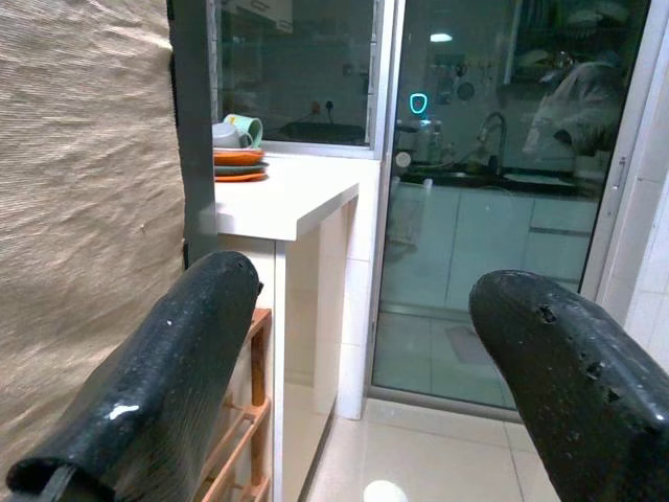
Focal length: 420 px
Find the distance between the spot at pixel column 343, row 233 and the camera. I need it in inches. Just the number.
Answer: 39.6
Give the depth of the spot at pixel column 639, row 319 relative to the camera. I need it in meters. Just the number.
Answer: 0.983
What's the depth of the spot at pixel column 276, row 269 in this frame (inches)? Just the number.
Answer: 27.3
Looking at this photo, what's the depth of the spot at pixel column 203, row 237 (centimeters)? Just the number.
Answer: 50.9
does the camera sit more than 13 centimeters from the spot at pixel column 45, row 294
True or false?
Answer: true
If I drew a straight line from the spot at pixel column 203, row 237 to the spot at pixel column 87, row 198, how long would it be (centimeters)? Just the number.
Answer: 18.5
